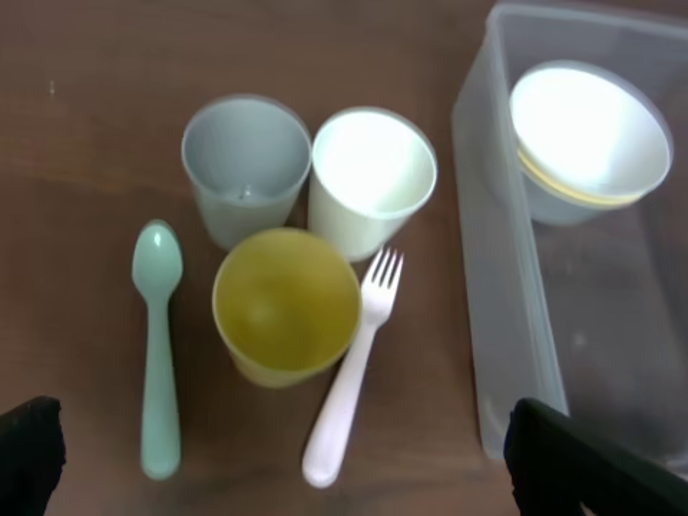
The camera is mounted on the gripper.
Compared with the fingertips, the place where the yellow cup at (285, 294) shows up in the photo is higher.
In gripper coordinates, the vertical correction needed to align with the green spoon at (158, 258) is 6.4 centimeters down.
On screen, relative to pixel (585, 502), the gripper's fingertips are higher.
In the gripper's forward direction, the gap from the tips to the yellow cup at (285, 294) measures 18.0 centimeters.
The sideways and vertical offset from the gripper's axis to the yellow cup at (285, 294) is 0.5 centimeters right and 7.5 centimeters down.
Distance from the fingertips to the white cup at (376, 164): 24.5 centimeters.
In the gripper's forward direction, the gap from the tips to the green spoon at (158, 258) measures 20.9 centimeters.
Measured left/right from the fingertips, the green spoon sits 8.0 centimeters left.
